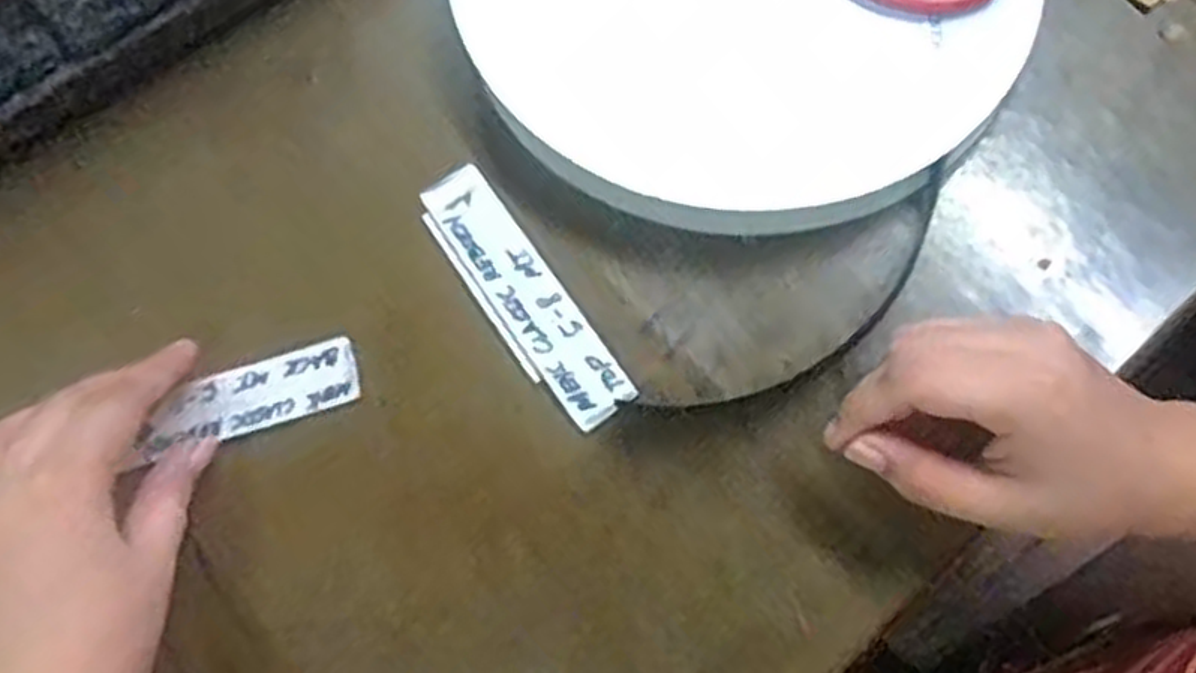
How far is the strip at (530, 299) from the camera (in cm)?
39.1
